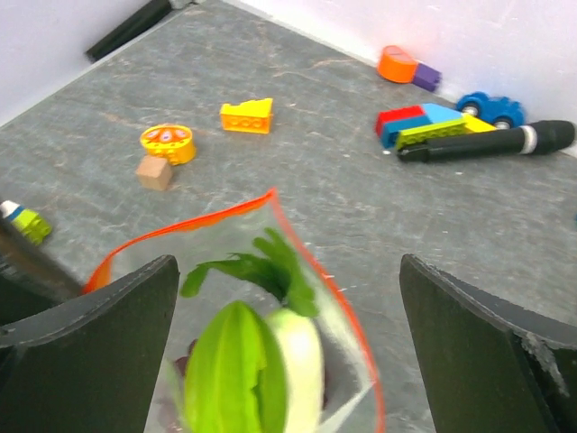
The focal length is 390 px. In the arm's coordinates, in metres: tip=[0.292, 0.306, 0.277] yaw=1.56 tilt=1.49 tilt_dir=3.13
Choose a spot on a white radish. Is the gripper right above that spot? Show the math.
White radish: at (298, 347)
Going straight down, the gripper lands at: (288, 356)
Offset right in the image ~ 0.007 m
Offset up in the image ~ 0.007 m
Image right, in the arm's axes = (cos(yaw), sin(yaw)) = (cos(1.56), sin(1.56)) = (0.011, 1.000)
Image up, in the arm's axes = (-sin(yaw), cos(yaw)) = (-1.000, 0.011)
Move = offset right * image right + offset up * image up = 0.007 * (0.011, 1.000) + 0.007 * (-1.000, 0.011) = (-0.007, 0.007) m
Goal = tip + move = (0.292, 0.306) + (-0.007, 0.007) = (0.285, 0.313) m
Length of the move = sqrt((-0.007)**2 + 0.007**2) = 0.010 m
Lined up (within 0.02 m)? 0.010 < 0.02, so yes
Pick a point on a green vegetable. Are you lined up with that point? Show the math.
Green vegetable: at (233, 370)
Going straight down, the gripper lands at: (288, 356)
Offset right in the image ~ -0.033 m
Offset up in the image ~ -0.016 m
Image right, in the arm's axes = (cos(yaw), sin(yaw)) = (cos(1.56), sin(1.56)) = (0.011, 1.000)
Image up, in the arm's axes = (-sin(yaw), cos(yaw)) = (-1.000, 0.011)
Move = offset right * image right + offset up * image up = -0.033 * (0.011, 1.000) + (-0.016) * (-1.000, 0.011) = (0.016, -0.033) m
Goal = tip + move = (0.292, 0.306) + (0.016, -0.033) = (0.308, 0.273) m
Length of the move = sqrt(0.016**2 + (-0.033)**2) = 0.037 m
Lined up (within 0.02 m)? 0.037 >= 0.02, so no
